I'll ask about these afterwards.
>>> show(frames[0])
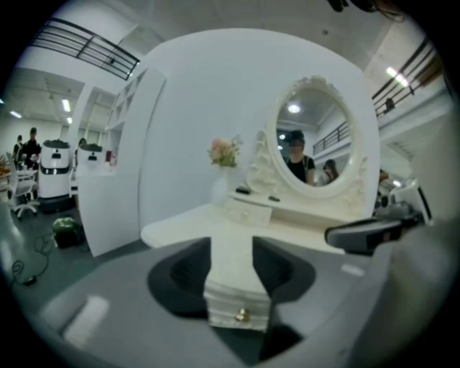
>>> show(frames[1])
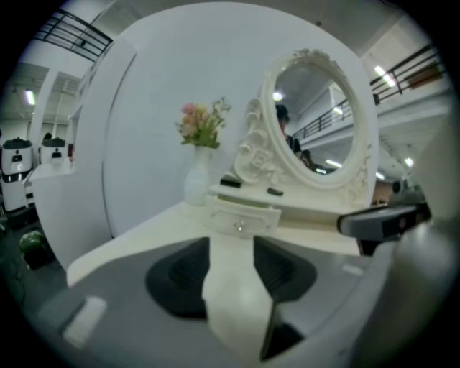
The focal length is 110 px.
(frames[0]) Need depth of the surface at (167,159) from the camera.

The estimated depth of the surface at (167,159) from the camera is 77.8 cm.

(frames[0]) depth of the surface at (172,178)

The camera is separated from the surface at (172,178) by 75.8 cm.

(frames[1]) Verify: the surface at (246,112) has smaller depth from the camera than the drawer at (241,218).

No

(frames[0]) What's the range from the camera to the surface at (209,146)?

The image puts the surface at (209,146) at a depth of 64.3 cm.

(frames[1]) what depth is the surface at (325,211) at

From the lens, the surface at (325,211) is about 25.6 cm away.

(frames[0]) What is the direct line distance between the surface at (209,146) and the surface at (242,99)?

The vector from the surface at (209,146) to the surface at (242,99) has a length of 35.2 cm.

